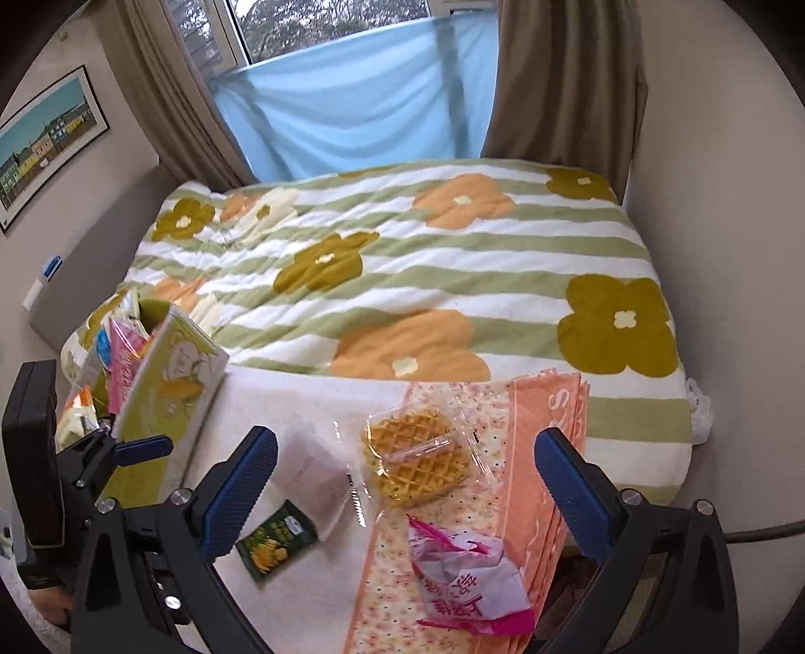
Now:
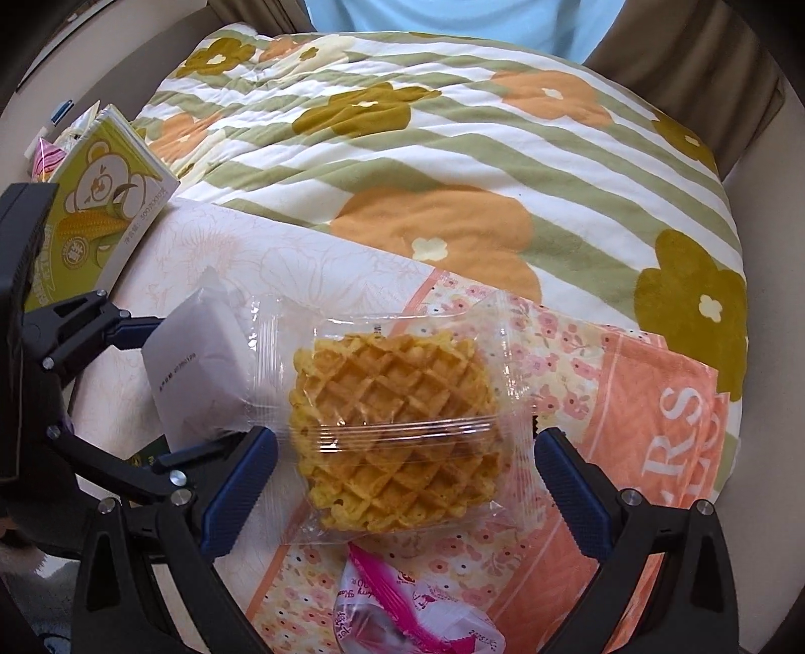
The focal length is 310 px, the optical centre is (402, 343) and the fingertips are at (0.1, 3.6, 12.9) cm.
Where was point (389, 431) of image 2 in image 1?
[408, 453]
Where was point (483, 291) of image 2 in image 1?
[437, 386]
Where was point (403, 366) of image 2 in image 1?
[408, 426]
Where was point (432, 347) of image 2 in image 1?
[417, 416]
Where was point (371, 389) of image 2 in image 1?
[397, 438]
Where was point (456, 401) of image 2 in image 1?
[433, 433]
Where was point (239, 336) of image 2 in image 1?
[324, 441]
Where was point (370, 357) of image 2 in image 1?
[393, 426]
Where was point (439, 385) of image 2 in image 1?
[424, 429]
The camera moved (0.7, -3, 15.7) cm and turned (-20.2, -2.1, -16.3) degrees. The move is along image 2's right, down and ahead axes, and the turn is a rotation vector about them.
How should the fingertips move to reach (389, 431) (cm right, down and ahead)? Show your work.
Match in image 1: (408, 453)
Lens distortion: too large to triangulate
Depth ≈ 10.6 cm
Right of the camera = (x − centre x) × depth / focal length = (389 − 402) × 10.6 / 310 = -0.4 cm
Down from the camera = (y − centre y) × depth / focal length = (431 − 343) × 10.6 / 310 = 3.0 cm
Offset = (right, down, depth) − fingertips = (-0.4, 3.0, 10.6) − (0.1, 3.6, 12.9) = (-0.5, -0.6, -2.3) cm
Would closing now pinch that exact spot? maybe
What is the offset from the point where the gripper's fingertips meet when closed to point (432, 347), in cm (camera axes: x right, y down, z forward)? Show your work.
Match in image 1: (417, 416)
Lens distortion: small
Corrected for the turn = (417, 416) rotated by (20.2, 2.1, 16.3) degrees = (423, 310)
Disparity in y = 310 − 347 = -37 px
Pixels from centre = 310 − 343 = -33 px
Depth = (focal length × move down − pixels from centre × move ahead) / disparity = (310 × (-3) − (-33) × 15.7) / (-37) = (-930 − (-518.1)) / (-37) = -411.9 / (-37) = 11.1 cm
Right of the camera = (x − centre x) × depth / focal length = (432 − 402) × 11.1 / 310 = 1.1 cm
Down from the camera = (y − centre y) × depth / focal length = (347 − 343) × 11.1 / 310 = 0.1 cm
Offset = (right, down, depth) − fingertips = (1.1, 0.1, 11.1) − (0.1, 3.6, 12.9) = (1.0, -3.5, -1.8) cm
Would closing now pinch that exact spot? no
